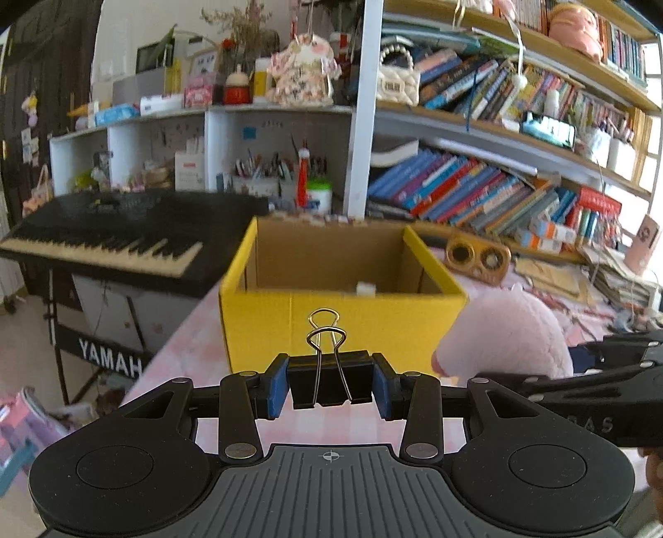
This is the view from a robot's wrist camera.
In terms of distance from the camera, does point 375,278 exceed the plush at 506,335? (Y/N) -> Y
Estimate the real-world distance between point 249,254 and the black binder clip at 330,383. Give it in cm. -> approx 30.1cm
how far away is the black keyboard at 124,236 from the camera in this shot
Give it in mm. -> 607mm, roughly.
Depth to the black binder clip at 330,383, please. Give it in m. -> It's roughly 0.125m from the lens.
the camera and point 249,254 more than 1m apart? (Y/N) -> N
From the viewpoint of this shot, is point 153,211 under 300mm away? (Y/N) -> N
